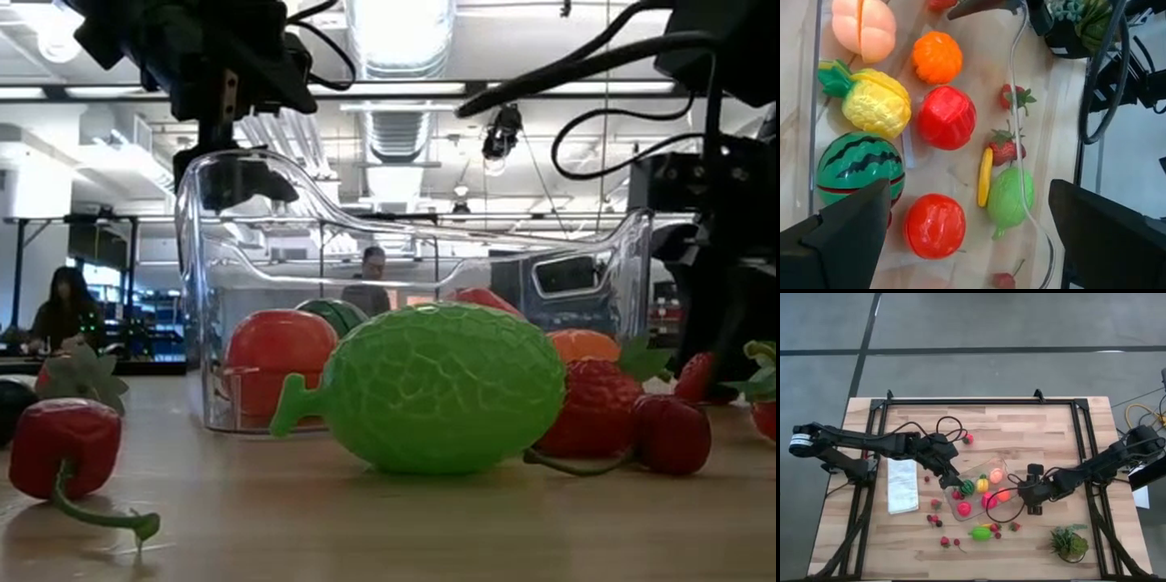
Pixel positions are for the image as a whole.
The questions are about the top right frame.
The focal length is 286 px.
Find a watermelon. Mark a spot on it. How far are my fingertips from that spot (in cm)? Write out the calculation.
Where the fingertips would meet: pixel (972, 190), depth ≈ 11.0 cm
Watermelon: pixel (861, 166), depth ≈ 18.4 cm
Forward = object depth - fingertip depth = 18.4 - 11.0 = 7.4 cm
Right of the fingertips ≈ -6.4 cm
Down from the fingertips ≈ -0.2 cm
Distance = sqrt(forward^2 + right^2 + down^2) = sqrt(7.4^2 + (-6.4)^2 + (-0.2)^2) = 9.8 cm
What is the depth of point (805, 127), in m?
0.222
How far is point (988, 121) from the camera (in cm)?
35.0
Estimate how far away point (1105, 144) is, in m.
2.581
